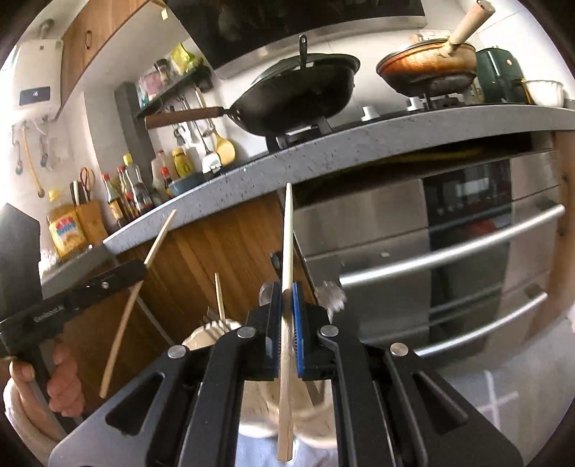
[request] Need depth of point 173,128 from the camera. In centimetres, please.
[reply] 82.5cm.
[request] Estimate the depth separation of point 446,93 relative to point 455,285. In centimetres, please.
[reply] Depth difference is 4.9cm.
[request] Point 204,56 is how far from the camera, in centimetres?
[reply] 64.5cm or so.
[request] depth of point 345,98
In centimetres, please.
[reply] The camera is 44.4cm from point 345,98.
[request] Not the pixel distance, the real one: how far is point 204,56 from point 446,93, in centimetres?
[reply] It comes to 88.4cm.
[request] How do point 129,205 and point 308,173 compare, which is closer to the camera?
[reply] That would be point 308,173.
